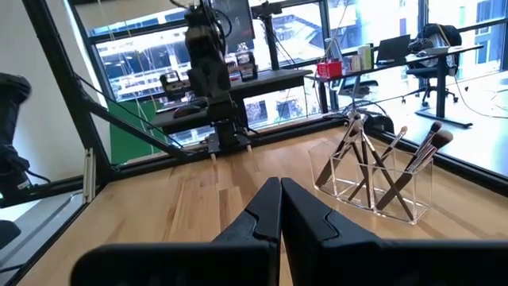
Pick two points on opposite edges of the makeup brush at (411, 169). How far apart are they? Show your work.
Actual span ≈ 13.8 cm
Edges: (377, 203), (449, 132)
Apparent span = √((449 − 377)² + (203 − 132)²) = 101 px
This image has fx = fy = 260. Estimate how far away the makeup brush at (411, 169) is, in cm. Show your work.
Depth = focal length × actual span ÷ apparent span = 260 × 13.8 ÷ 101 = 35.5 cm
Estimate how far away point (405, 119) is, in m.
3.133
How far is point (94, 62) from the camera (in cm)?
318.5
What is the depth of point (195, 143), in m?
0.860
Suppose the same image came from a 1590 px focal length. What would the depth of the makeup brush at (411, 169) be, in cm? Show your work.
Depth = focal length × actual span ÷ apparent span = 1590 × 13.8 ÷ 101 = 217.2 cm
